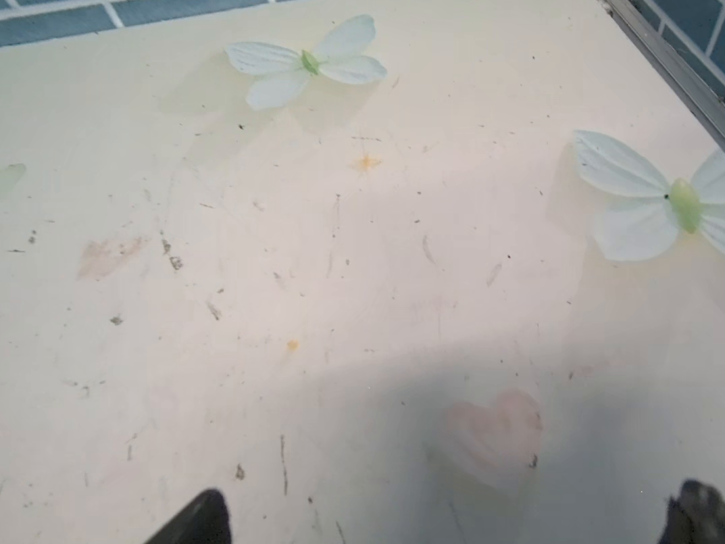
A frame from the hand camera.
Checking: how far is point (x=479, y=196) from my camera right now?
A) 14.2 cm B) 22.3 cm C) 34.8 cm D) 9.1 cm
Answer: B
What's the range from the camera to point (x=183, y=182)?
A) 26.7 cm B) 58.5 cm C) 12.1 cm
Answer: A
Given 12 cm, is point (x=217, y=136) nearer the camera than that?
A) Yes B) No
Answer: B
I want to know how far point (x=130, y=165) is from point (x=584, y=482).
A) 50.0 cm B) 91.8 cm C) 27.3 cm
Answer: C
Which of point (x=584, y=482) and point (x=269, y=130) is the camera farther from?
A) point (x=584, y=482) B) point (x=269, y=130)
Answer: B
